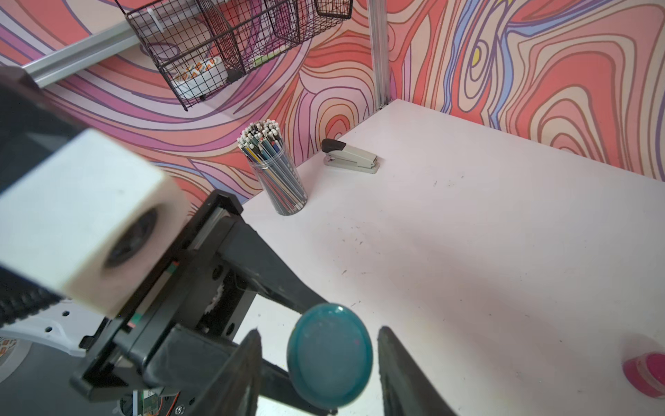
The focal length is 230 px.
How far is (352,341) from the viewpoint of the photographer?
8.9cm

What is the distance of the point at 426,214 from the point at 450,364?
229mm

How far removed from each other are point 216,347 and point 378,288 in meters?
0.319

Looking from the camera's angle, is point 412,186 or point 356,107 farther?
point 356,107

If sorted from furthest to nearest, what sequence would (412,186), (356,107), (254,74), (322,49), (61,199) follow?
(356,107) → (322,49) → (254,74) → (412,186) → (61,199)

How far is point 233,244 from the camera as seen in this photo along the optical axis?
12.5 cm

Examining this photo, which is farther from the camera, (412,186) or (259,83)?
(259,83)

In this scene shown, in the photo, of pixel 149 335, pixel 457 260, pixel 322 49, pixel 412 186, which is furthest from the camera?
pixel 322 49

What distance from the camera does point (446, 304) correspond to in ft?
1.108

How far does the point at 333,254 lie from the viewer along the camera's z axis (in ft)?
1.456

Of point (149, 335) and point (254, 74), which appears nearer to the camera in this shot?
point (149, 335)

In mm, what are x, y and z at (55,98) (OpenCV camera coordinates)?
(-469, -180, 411)

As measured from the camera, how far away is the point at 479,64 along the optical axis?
502 millimetres

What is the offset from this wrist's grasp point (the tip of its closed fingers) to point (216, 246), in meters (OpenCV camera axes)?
(-0.056, -0.032, 0.028)

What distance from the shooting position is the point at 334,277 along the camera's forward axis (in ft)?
1.361

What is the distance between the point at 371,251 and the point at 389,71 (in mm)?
553

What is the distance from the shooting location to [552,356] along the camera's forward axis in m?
0.274

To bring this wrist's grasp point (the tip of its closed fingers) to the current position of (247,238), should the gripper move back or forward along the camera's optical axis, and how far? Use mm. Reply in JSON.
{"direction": "forward", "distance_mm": 33}

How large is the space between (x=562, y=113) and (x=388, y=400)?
0.593 metres

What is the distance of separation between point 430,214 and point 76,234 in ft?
1.532

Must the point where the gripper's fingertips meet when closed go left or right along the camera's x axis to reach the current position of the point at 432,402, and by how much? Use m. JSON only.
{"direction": "right", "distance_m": 0.028}

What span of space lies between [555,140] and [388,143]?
32.4 centimetres

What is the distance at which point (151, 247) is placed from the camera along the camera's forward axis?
0.072 m

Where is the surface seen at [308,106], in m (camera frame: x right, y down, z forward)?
(-0.037, -0.269, 0.668)

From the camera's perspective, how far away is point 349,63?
66.9cm

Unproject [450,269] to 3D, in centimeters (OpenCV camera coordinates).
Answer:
(20.4, 9.1, 36.7)

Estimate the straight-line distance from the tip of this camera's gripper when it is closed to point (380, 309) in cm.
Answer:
29.5
